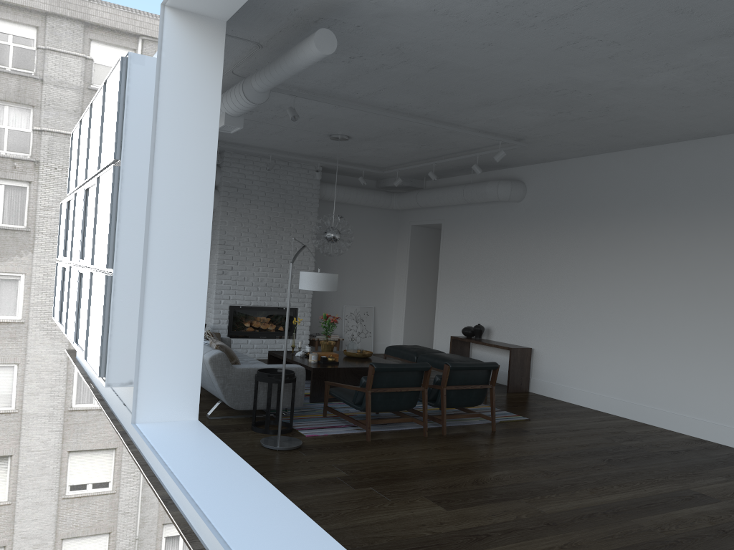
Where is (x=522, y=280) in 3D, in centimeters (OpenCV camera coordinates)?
(224, 8, 918)

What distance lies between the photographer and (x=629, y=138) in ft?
23.5

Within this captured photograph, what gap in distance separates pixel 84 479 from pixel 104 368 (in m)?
12.2

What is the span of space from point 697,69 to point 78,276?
5570mm

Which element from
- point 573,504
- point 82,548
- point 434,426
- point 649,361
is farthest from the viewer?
point 82,548

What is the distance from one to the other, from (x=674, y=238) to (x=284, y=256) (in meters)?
5.74

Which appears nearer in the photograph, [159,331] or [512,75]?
[159,331]

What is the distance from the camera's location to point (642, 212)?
7.52 metres

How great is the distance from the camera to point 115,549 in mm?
15296

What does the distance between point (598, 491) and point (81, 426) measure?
43.5 feet

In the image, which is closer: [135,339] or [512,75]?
[135,339]

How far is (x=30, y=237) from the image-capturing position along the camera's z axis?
46.4ft

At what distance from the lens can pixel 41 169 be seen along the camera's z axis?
14.2 meters

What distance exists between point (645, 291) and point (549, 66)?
353cm

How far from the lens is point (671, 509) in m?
4.44

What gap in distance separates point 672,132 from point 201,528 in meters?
6.04

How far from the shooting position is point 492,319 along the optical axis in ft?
31.7

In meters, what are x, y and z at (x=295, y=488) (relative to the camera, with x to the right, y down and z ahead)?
(-0.48, 1.45, 4.32)

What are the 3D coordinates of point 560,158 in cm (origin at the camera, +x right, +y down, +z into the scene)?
(260, -157, 857)

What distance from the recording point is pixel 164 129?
11.4 feet

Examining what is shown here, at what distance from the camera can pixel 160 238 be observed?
3.48 m

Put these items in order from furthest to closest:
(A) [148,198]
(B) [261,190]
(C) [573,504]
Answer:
(B) [261,190], (C) [573,504], (A) [148,198]

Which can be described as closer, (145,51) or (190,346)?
(190,346)
